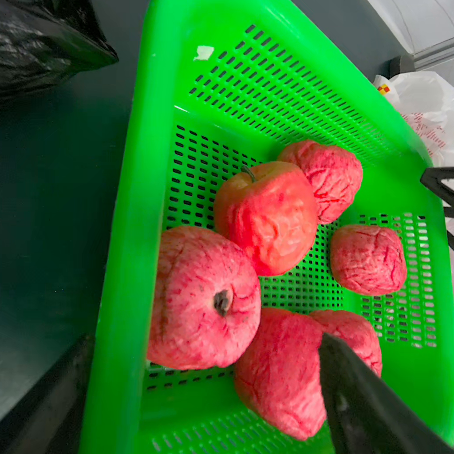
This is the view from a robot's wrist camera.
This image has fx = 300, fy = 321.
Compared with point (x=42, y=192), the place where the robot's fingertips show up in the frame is lower.
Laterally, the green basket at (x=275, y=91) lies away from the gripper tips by 4.4 centimeters to the right.
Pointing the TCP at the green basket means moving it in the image up.
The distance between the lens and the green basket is 20.5 centimeters.
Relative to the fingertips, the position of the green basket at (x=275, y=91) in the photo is higher.
